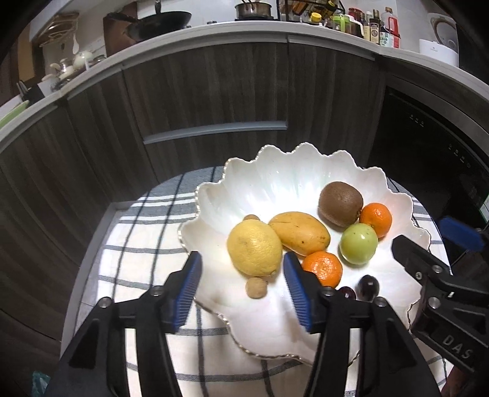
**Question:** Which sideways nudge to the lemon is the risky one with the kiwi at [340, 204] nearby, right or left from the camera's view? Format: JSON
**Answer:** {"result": "right"}

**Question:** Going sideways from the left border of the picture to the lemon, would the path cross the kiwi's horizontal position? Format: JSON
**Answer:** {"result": "no"}

